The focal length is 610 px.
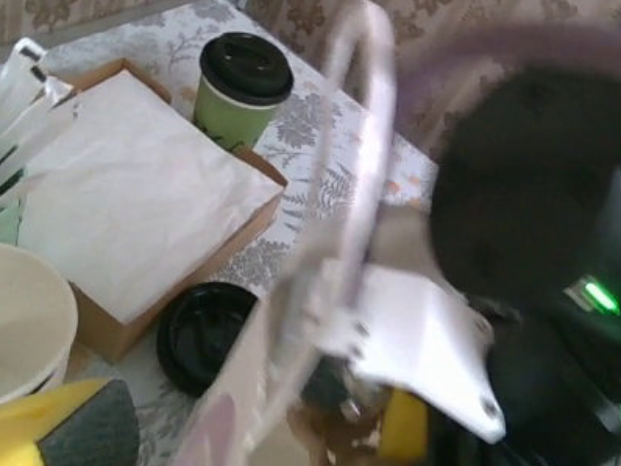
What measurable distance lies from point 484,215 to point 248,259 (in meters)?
0.454

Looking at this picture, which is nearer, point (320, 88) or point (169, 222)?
point (169, 222)

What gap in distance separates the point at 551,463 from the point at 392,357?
2.58 inches

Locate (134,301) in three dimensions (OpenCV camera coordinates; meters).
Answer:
(-0.123, 0.048, 0.452)

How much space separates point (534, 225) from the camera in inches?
4.69

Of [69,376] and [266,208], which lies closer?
[69,376]

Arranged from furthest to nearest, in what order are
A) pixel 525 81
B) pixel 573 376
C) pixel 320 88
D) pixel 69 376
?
pixel 320 88 → pixel 69 376 → pixel 573 376 → pixel 525 81

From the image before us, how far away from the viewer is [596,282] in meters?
0.115

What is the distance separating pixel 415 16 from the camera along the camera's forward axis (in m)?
0.753

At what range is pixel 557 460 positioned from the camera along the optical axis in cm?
19.5

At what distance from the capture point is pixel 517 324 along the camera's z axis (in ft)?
0.666

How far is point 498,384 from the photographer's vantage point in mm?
201

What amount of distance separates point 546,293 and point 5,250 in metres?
0.287

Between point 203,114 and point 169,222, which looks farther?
point 203,114

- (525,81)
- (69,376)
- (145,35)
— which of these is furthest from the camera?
(145,35)

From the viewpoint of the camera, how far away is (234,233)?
52.3 cm

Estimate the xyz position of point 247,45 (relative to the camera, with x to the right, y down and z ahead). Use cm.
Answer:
(-5.9, -17.5, 56.4)

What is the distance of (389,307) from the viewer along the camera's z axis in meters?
0.203

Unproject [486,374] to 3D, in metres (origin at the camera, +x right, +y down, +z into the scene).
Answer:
(0.060, 0.048, 0.205)

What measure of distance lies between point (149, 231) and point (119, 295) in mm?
66

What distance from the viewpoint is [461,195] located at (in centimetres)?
13.5

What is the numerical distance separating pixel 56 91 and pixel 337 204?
0.363 m

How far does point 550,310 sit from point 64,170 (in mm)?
464
